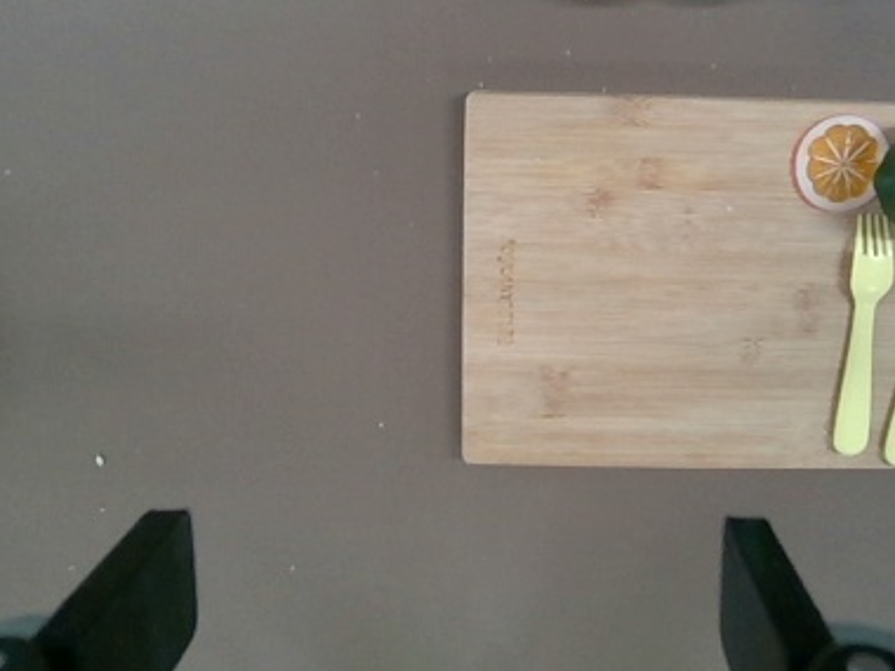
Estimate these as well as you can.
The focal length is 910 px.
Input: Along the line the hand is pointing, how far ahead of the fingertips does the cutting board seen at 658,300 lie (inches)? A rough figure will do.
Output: 15
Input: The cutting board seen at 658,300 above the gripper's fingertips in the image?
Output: yes
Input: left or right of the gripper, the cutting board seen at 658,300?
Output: right
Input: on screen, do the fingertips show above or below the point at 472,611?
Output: above
